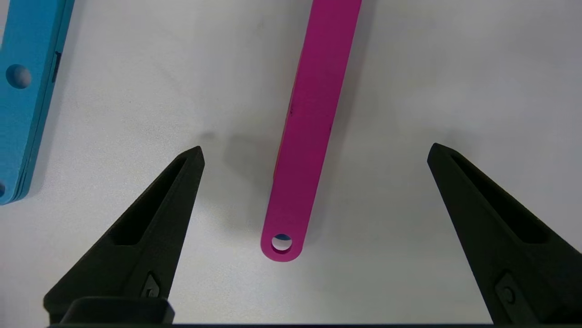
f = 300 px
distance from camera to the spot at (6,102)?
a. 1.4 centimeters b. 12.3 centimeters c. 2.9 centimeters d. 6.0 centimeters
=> b
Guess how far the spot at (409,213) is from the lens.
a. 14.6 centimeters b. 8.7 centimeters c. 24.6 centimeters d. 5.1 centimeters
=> a
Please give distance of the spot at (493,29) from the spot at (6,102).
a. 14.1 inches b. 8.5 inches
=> b
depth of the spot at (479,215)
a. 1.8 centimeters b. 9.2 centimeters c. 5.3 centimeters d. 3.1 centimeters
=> b
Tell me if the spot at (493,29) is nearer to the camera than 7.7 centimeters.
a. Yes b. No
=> b
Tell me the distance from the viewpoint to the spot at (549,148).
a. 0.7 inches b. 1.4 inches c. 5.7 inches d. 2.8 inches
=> c
